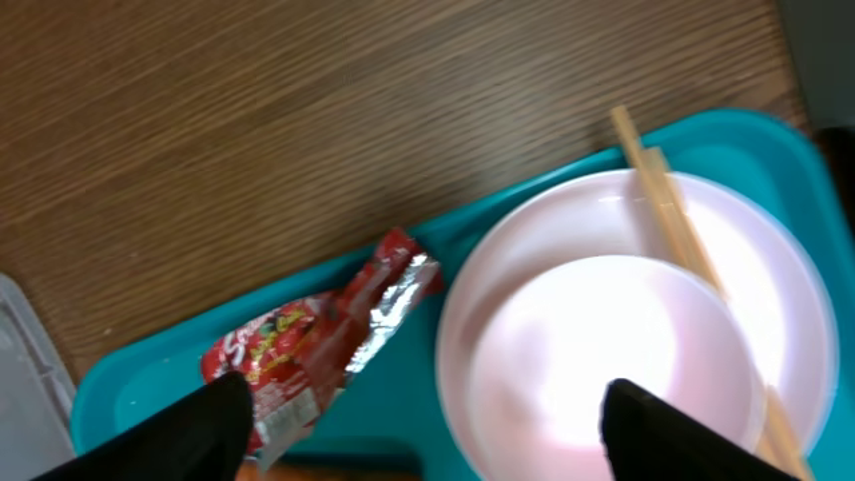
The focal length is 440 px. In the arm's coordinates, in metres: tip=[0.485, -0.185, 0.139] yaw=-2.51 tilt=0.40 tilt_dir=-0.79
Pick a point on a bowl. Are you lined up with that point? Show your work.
Bowl: at (616, 315)
Where the gripper would land: (442, 293)
Offset right in the picture ≈ 0.090 m
Offset up in the picture ≈ -0.013 m
Picture right, in the arm's axes = (cos(yaw), sin(yaw)) = (cos(-2.51), sin(-2.51)) = (-0.807, -0.590)
Picture up, in the arm's axes = (-sin(yaw), cos(yaw)) = (0.590, -0.807)
Move = offset right · picture right + offset up · picture up = 0.090 · (-0.807, -0.590) + (-0.013) · (0.590, -0.807) = (-0.080, -0.043) m
Goal = tip + move = (0.485, -0.185) + (-0.080, -0.043) = (0.405, -0.228) m
Length of the move = √((-0.080)² + (-0.043)²) = 0.091 m
Lined up (within 0.02 m)? 0.091 ≥ 0.02, so no
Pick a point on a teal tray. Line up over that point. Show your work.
Teal tray: at (735, 147)
Where the gripper would land: (442, 293)
Offset right in the picture ≈ 0.146 m
Offset up in the picture ≈ 0.074 m
Picture right, in the arm's axes = (cos(yaw), sin(yaw)) = (cos(-2.51), sin(-2.51)) = (-0.807, -0.590)
Picture up, in the arm's axes = (-sin(yaw), cos(yaw)) = (0.590, -0.807)
Move = offset right · picture right + offset up · picture up = 0.146 · (-0.807, -0.590) + 0.074 · (0.590, -0.807) = (-0.074, -0.146) m
Goal = tip + move = (0.485, -0.185) + (-0.074, -0.146) = (0.411, -0.331) m
Length of the move = √((-0.074)² + (-0.146)²) = 0.164 m
Already lined up (within 0.02 m)? 0.164 ≥ 0.02, so no
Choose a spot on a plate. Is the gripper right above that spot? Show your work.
Plate: at (585, 219)
Where the gripper would land: (442, 293)
Offset right in the picture ≈ 0.071 m
Offset up in the picture ≈ 0.037 m
Picture right, in the arm's axes = (cos(yaw), sin(yaw)) = (cos(-2.51), sin(-2.51)) = (-0.807, -0.590)
Picture up, in the arm's axes = (-sin(yaw), cos(yaw)) = (0.590, -0.807)
Move = offset right · picture right + offset up · picture up = 0.071 · (-0.807, -0.590) + 0.037 · (0.590, -0.807) = (-0.035, -0.072) m
Goal = tip + move = (0.485, -0.185) + (-0.035, -0.072) = (0.450, -0.257) m
Length of the move = √((-0.035)² + (-0.072)²) = 0.080 m
Lined up (within 0.02 m)? 0.080 ≥ 0.02, so no
